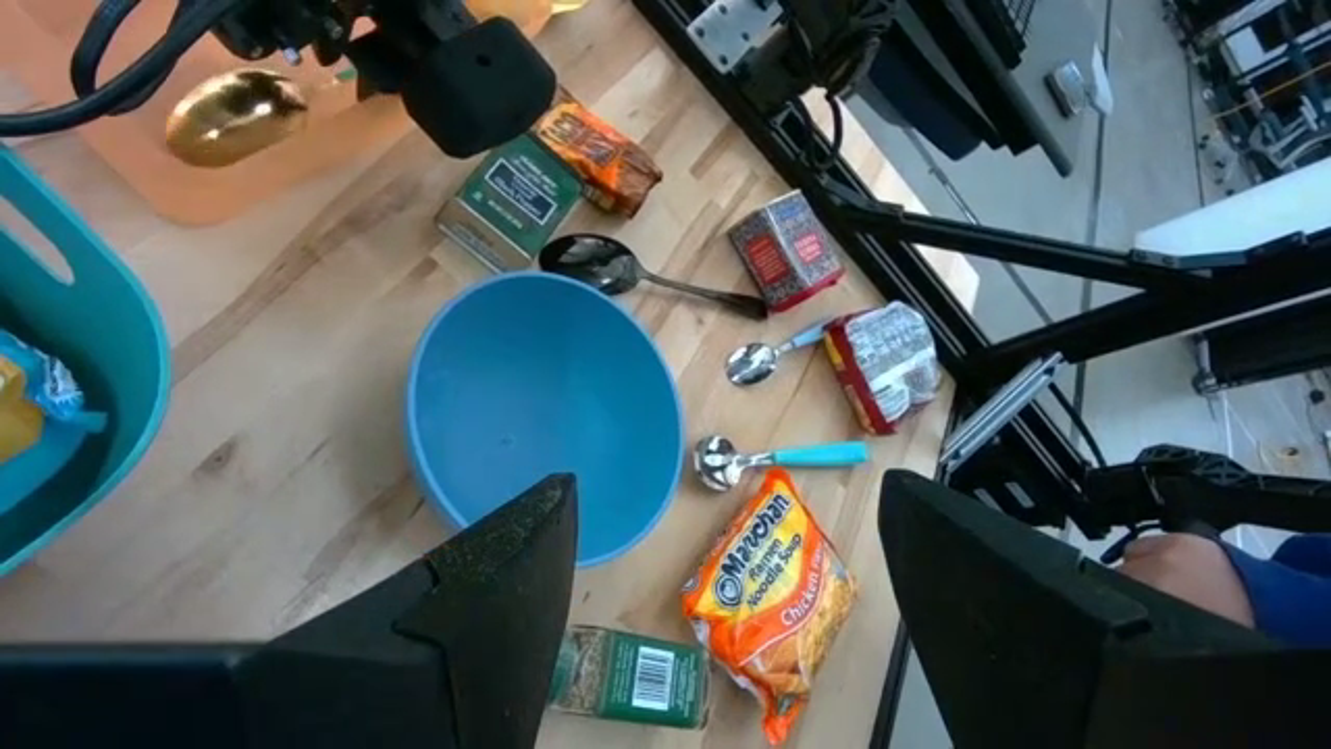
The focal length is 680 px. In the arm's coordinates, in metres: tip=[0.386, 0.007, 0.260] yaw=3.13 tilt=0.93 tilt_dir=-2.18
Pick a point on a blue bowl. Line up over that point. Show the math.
Blue bowl: pixel (545, 419)
Going straight down, the gripper lands at: (345, 596)
Gap right in the picture ≈ 0.092 m
Gap up in the picture ≈ 0.102 m
Picture right, in the arm's axes = (cos(yaw), sin(yaw)) = (cos(3.13), sin(3.13)) = (-1.000, 0.012)
Picture up, in the arm's axes = (-sin(yaw), cos(yaw)) = (-0.012, -1.000)
Move = gap right * picture right + gap up * picture up = 0.092 * (-1.000, 0.012) + 0.102 * (-0.012, -1.000) = (-0.093, -0.101) m
Target = tip + move = (0.386, 0.007) + (-0.093, -0.101) = (0.293, -0.094) m
Length of the move = sqrt((-0.093)^2 + (-0.101)^2) = 0.137 m
Lined up before moving (within 0.02 m)? 0.137 >= 0.02, so no
